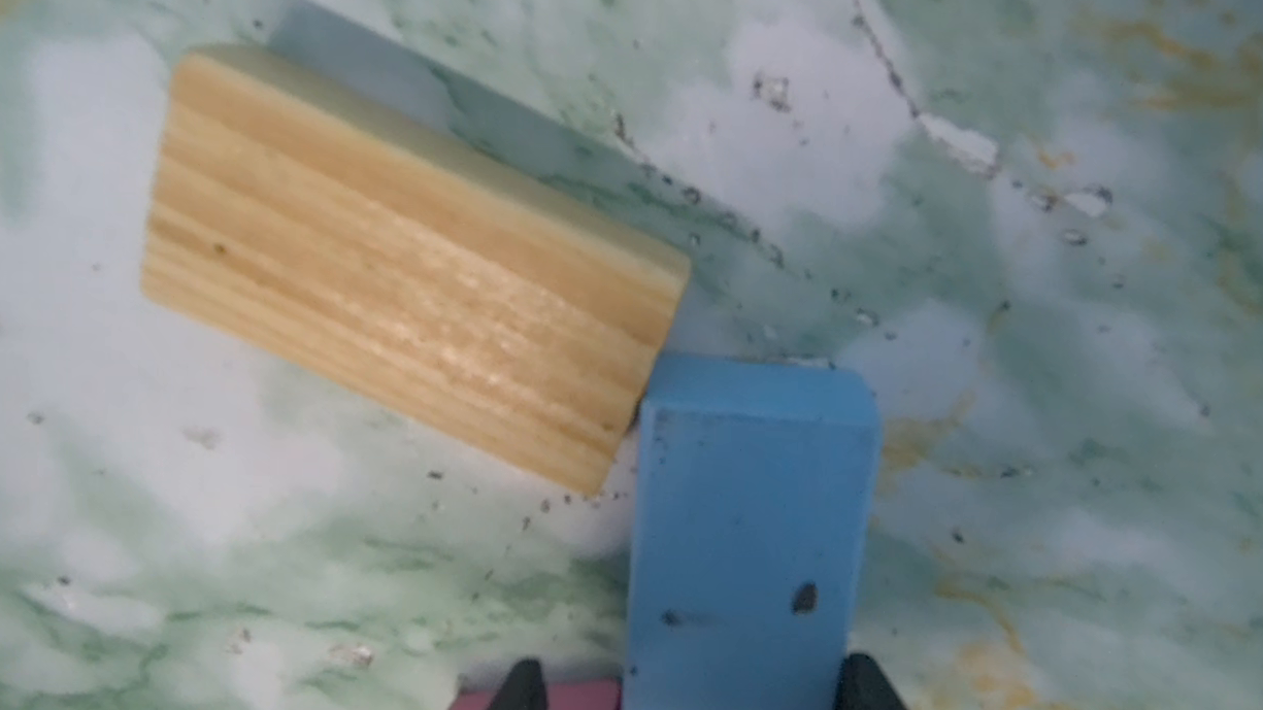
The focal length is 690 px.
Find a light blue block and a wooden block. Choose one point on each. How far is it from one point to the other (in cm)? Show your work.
Light blue block: at (760, 440), depth ≈ 8.1 cm
Wooden block: at (340, 234), depth ≈ 7.9 cm
Offset in the image plane ≈ 5.4 cm
Depth offset = 8.1 − 7.9 = 0.2 cm
Total distance = √(offset in the image plane² + depth offset²) = √(5.4² + 0.2²) = 5.4 cm
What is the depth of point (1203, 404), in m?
0.092
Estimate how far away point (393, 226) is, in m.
0.079
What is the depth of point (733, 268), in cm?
9.2
